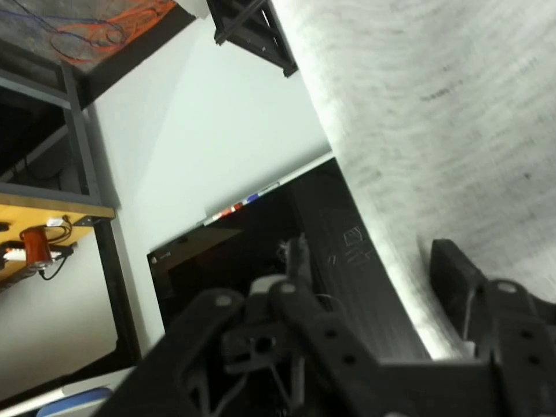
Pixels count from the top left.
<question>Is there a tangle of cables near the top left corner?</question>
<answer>Yes, there is a tangle of cables up there.</answer>
<question>Is the spot at pixel (535, 362) more than 0.45 feet from where the picture was taken? (Y/N)</question>
<answer>N</answer>
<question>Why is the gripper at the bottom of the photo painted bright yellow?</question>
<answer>It isn't yellow; it's black.</answer>
<question>Give me the depth of the spot at pixel (92, 158). In feet, please.</question>
<answer>6.8 feet</answer>
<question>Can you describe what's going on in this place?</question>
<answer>It looks like a workshop or lab seen at a steep tilt, with a dark gripper in the foreground beside a pale, fabric-like surface. Behind it are a white board with markers along its edge and a large dark panel below. On the left, a metal frame stands near a yellowish wooden surface holding a reddish-brown spool-like object.</answer>
